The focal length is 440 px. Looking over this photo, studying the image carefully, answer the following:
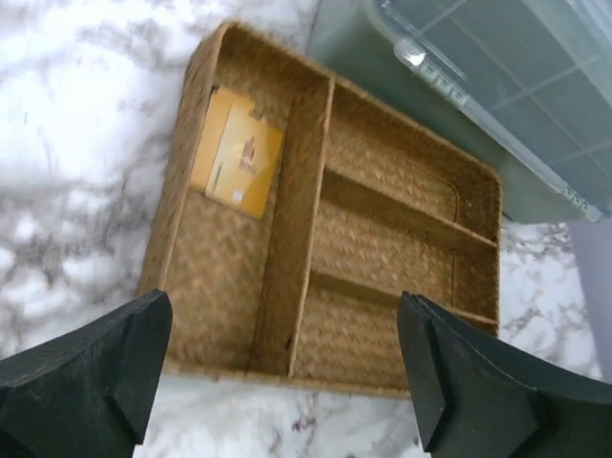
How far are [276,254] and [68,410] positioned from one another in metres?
0.28

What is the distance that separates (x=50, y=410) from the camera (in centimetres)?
7.7

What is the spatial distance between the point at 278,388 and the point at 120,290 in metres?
0.15

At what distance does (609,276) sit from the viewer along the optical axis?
0.71 m

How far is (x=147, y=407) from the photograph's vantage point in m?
0.12

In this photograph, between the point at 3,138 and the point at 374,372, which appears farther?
the point at 374,372

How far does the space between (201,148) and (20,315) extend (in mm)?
171

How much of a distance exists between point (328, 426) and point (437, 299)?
0.20 m

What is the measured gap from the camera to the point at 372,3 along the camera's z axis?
1.119 feet

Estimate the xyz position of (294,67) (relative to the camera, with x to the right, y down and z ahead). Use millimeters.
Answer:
(-10, -133, 370)

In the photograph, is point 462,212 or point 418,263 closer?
point 418,263

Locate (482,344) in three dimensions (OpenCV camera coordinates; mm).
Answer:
(39, 25, 96)

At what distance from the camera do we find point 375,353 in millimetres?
427

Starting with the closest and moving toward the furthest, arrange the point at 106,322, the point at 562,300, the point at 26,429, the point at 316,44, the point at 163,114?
1. the point at 26,429
2. the point at 106,322
3. the point at 163,114
4. the point at 316,44
5. the point at 562,300

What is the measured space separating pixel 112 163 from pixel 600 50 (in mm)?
374

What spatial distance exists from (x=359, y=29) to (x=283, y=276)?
8.25 inches

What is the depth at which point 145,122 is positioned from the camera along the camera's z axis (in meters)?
0.34

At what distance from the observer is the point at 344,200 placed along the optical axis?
1.362ft

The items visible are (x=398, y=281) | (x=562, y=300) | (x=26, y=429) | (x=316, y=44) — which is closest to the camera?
(x=26, y=429)

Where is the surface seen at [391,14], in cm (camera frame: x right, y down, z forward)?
(6.5, -16.5, 34.5)

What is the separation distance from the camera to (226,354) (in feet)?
1.10

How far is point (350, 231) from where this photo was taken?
0.44 metres

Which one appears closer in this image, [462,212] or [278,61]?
[278,61]
